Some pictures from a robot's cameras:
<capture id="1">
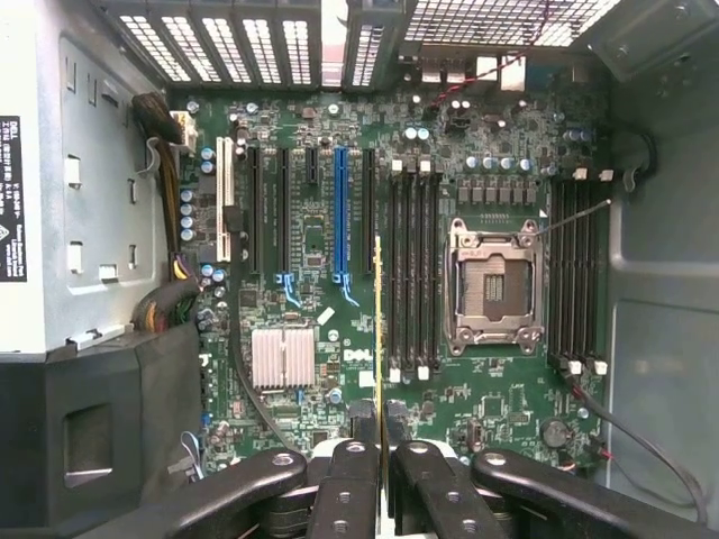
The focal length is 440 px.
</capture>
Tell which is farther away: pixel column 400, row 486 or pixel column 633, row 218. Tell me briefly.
pixel column 633, row 218
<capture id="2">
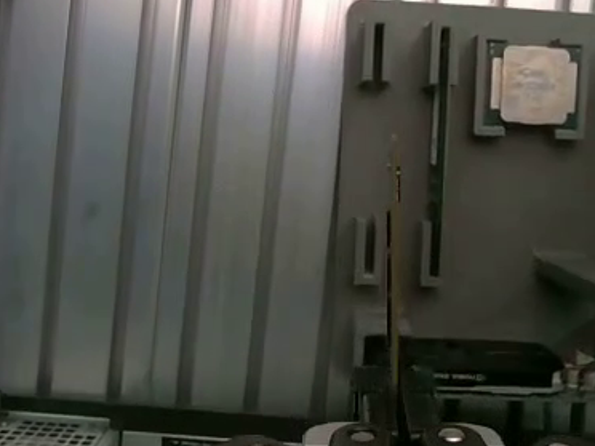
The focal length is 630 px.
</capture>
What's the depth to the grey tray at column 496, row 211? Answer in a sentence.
I'd estimate 0.353 m.
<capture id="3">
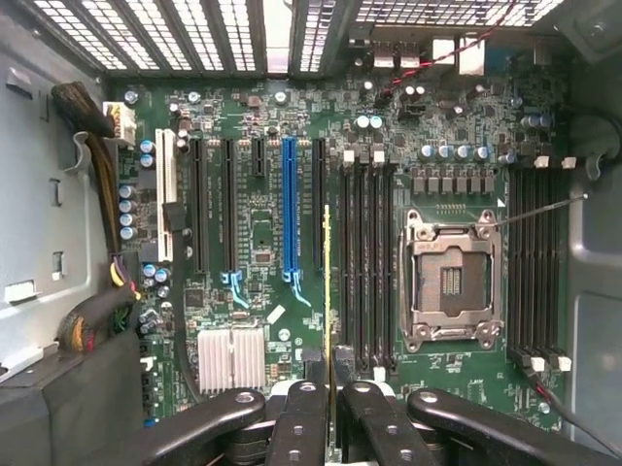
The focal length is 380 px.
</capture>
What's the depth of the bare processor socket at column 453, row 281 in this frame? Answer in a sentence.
It's roughly 0.279 m from the lens.
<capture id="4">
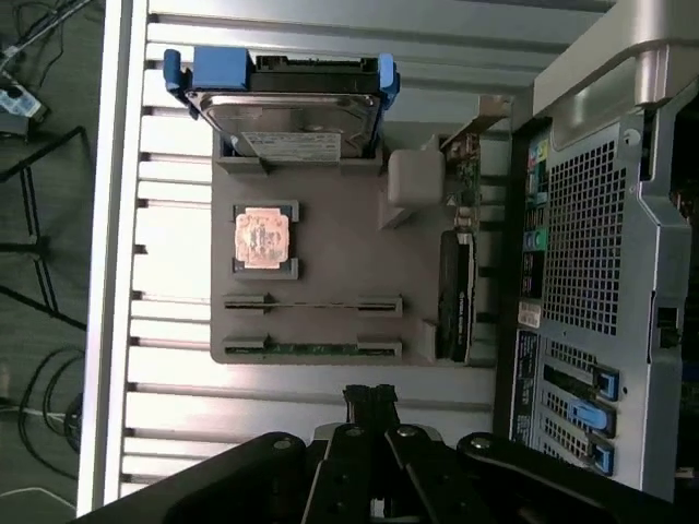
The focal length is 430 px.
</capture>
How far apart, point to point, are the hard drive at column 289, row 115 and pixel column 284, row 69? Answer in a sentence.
I'd say 0.026 m.
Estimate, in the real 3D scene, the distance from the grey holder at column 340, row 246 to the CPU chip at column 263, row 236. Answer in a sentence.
That's roughly 0.063 m.
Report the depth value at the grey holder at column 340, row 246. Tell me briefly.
Around 0.359 m.
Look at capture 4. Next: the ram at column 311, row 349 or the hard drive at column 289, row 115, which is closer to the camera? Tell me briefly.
Closer: the hard drive
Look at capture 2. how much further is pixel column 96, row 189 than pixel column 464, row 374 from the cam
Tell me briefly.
Roughly 0.077 m.
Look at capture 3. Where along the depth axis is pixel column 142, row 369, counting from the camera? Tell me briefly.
0.256 m.
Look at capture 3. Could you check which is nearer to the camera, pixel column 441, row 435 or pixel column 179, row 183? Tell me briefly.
Pixel column 441, row 435, it seems.
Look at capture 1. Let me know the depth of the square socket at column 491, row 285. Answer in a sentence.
I'd say 0.337 m.
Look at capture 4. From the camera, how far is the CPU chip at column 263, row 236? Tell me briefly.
Looks like 0.346 m.
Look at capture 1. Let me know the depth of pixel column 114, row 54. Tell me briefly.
About 0.236 m.
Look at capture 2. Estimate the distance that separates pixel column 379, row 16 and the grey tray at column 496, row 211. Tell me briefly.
0.128 m
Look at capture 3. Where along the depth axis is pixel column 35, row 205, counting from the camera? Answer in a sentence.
The camera is 0.184 m from pixel column 35, row 205.
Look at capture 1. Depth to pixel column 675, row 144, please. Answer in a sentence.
That's 0.283 m.
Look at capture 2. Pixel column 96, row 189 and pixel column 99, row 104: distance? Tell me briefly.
Best guess: 0.048 m.
